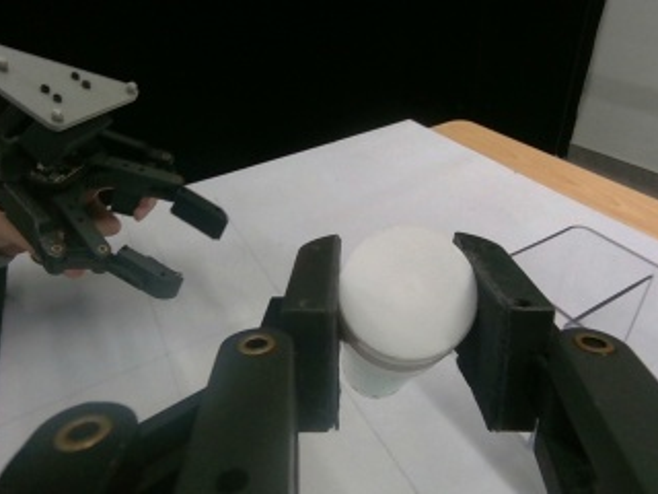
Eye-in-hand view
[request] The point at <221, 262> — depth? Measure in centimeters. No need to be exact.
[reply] about 40 cm
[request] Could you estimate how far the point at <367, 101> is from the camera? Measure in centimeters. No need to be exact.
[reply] about 111 cm
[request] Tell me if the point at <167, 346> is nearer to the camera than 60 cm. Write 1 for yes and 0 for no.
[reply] 1
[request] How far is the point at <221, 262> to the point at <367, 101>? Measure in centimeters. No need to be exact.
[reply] about 82 cm
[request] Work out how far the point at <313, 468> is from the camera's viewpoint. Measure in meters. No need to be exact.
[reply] about 0.24 m
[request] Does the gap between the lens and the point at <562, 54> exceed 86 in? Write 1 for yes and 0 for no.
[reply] 0
